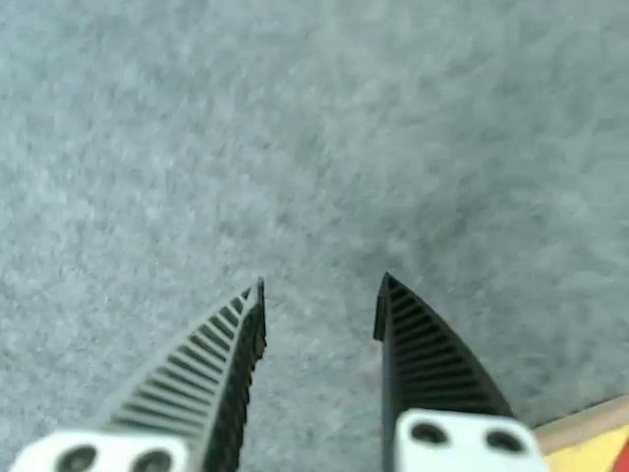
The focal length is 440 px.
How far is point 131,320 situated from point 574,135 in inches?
9.60

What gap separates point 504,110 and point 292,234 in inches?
4.91

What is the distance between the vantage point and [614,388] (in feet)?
0.801

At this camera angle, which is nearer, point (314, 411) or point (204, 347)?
point (204, 347)

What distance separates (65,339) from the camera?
0.219m

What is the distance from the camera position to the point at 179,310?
0.729ft

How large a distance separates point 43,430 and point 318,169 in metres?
0.189

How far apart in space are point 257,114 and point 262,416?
15.4 cm

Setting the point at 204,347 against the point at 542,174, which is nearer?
the point at 204,347

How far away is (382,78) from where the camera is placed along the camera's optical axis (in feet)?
0.722

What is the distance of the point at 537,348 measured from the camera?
0.784ft

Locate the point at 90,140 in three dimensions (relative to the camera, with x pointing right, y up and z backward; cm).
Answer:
(-10.5, 4.6, -21.1)

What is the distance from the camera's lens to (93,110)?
0.210 meters

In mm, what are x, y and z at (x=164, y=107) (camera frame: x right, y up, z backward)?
(-71, 62, -213)

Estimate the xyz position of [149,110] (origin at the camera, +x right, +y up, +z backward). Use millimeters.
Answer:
(-78, 61, -212)

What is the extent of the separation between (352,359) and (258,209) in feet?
0.300

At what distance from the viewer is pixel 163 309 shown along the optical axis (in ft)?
0.727

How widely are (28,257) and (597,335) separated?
295 mm

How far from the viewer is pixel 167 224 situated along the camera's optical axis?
0.218 meters

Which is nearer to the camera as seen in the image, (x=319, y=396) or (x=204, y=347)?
(x=204, y=347)

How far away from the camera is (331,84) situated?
21.8 centimetres
